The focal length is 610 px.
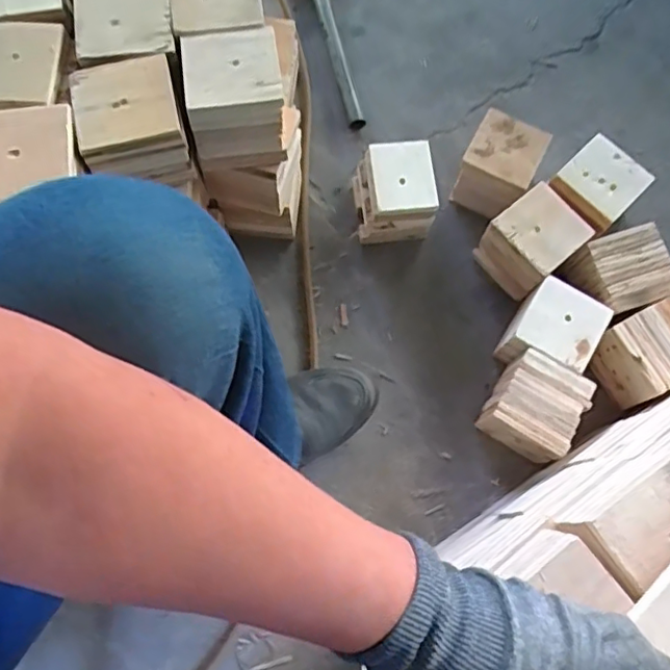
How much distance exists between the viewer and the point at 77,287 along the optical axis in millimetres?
264

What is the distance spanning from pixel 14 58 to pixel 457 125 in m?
0.609

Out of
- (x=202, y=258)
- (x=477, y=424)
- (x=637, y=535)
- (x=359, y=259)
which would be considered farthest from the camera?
(x=359, y=259)

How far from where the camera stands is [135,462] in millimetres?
229

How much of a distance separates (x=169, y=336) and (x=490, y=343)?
59.4 centimetres

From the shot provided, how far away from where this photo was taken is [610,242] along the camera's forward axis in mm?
759

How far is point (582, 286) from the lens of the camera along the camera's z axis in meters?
0.774

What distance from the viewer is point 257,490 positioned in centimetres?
26.3

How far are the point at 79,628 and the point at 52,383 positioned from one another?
59.1 cm

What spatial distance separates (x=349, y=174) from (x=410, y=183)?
16.3cm

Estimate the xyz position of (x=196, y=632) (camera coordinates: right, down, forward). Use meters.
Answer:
(-0.157, 0.336, 0.693)

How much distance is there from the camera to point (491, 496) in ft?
2.452

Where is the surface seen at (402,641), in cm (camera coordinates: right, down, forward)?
(3.3, 14.8, 29.7)

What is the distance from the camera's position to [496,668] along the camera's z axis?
0.311m

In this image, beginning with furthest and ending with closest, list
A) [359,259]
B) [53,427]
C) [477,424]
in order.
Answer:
[359,259], [477,424], [53,427]

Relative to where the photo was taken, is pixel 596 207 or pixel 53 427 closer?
pixel 53 427

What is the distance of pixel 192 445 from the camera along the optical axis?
0.806ft

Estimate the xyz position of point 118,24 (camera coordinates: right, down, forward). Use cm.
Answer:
(-22.2, -31.8, 62.9)

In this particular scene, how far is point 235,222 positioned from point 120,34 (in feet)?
0.831

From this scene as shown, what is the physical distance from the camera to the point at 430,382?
79.3cm

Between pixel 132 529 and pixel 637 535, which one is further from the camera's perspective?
pixel 637 535

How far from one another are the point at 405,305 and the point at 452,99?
1.196ft

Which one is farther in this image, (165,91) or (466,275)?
(466,275)
